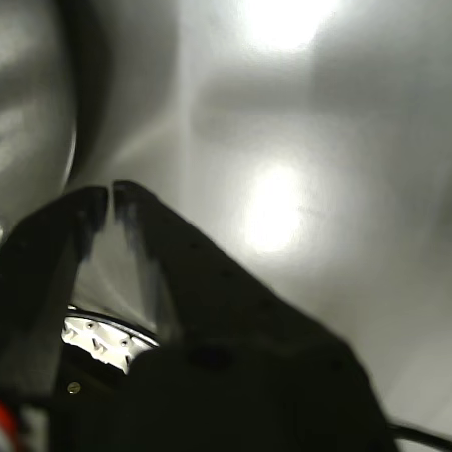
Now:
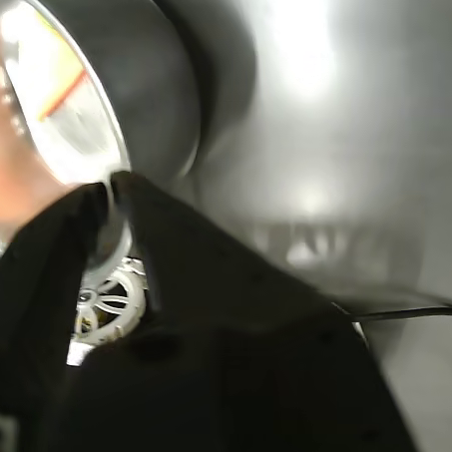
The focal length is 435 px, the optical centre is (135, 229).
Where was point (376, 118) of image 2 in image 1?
[384, 174]
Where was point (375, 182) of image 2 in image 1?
[354, 274]
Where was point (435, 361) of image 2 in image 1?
out of view
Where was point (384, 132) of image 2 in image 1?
[392, 201]
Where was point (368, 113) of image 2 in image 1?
[371, 162]
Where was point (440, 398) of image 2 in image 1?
out of view
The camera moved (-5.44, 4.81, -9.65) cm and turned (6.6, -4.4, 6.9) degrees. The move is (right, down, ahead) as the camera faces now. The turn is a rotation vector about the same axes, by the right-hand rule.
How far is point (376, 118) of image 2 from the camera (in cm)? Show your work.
In image 1: (384, 174)
Lens distortion: too large to triangulate
Estimated depth ~ 19.8 cm
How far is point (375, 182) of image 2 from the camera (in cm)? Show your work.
In image 1: (354, 274)
Lens distortion: too large to triangulate
Estimated depth ~ 22.0 cm
